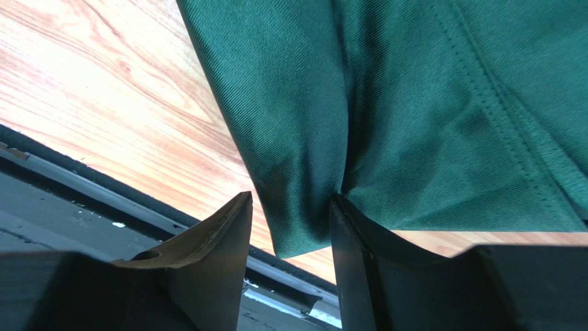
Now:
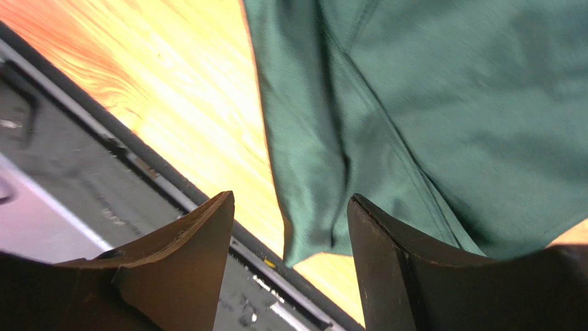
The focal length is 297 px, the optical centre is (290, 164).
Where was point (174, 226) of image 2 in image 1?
on the gripper
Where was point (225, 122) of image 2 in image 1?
[92, 50]
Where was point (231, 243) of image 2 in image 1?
[170, 231]
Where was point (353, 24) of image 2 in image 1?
out of view
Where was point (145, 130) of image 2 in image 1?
out of view
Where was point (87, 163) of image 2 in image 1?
out of view
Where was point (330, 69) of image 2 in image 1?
out of view
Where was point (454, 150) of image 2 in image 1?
[511, 46]
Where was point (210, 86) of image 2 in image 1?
out of view
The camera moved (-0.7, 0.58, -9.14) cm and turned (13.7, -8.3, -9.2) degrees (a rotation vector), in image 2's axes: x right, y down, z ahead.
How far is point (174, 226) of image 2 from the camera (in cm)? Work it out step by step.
Match in image 1: it moves with the camera, so can't triangulate
Estimated depth ≈ 9.9 cm
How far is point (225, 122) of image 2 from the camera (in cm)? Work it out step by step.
Match in image 1: (92, 50)
Lens distortion: small
Without the rotation = (92, 50) rotated by (-13.7, 8.3, 9.2) degrees = (171, 109)
Shift in x = 171 - 225 = -54 px
Pixels from centre = 171 - 290 = -119 px
Depth = (focal length * move right - pixels from centre * move ahead) / shift = (297 * (-0.7) - (-119) * (-9.14)) / (-54) = (-207.9 - 1087.66) / (-54) = -1295.56 / (-54) = 24.0 cm
